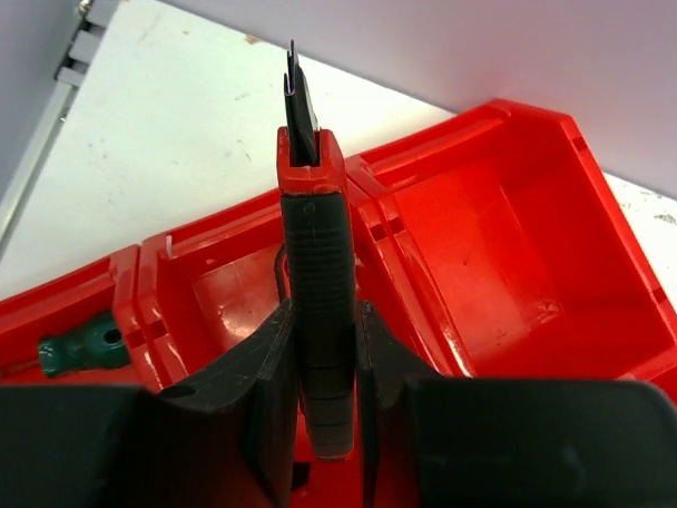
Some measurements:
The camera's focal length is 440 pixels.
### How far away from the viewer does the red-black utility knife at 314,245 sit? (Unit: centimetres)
11 centimetres.

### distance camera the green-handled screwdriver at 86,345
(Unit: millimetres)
Roughly 230 millimetres from the viewpoint.

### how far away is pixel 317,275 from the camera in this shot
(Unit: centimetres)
Close to 11 centimetres.

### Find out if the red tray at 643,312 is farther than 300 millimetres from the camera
no

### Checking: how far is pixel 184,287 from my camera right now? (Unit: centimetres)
About 25 centimetres.

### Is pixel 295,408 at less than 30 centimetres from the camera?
yes

